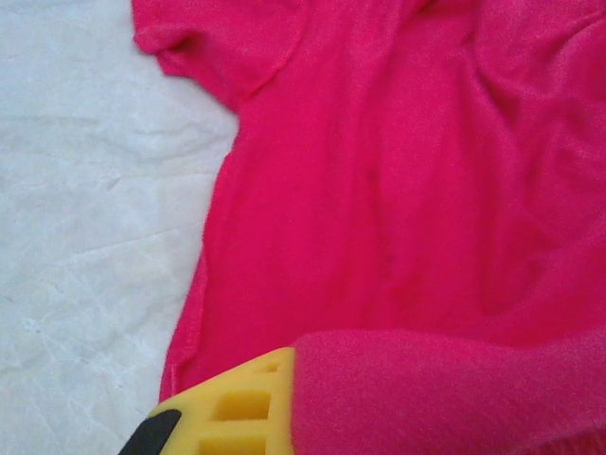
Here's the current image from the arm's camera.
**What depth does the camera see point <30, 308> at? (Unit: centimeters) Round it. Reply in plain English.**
In camera coordinates, point <30, 308> has a depth of 20 cm.

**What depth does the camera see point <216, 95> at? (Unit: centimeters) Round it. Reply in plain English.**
In camera coordinates, point <216, 95> has a depth of 28 cm.

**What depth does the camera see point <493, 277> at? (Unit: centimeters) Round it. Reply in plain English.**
In camera coordinates, point <493, 277> has a depth of 21 cm.

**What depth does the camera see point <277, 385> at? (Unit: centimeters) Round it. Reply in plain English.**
In camera coordinates, point <277, 385> has a depth of 7 cm.

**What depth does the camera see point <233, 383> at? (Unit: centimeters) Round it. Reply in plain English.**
In camera coordinates, point <233, 383> has a depth of 7 cm.

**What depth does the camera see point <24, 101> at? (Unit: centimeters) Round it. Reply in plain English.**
In camera coordinates, point <24, 101> has a depth of 28 cm.

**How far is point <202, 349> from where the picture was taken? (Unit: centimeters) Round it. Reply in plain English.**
From the lens, point <202, 349> is about 18 cm away.

